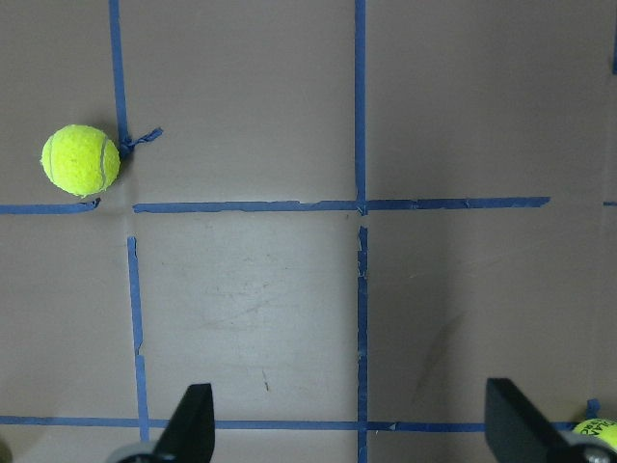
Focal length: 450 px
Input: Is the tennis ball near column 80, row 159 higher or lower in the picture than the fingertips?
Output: higher
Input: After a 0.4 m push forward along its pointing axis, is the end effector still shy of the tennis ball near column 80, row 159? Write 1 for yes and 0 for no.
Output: 0
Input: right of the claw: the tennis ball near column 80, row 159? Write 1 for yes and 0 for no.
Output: 0
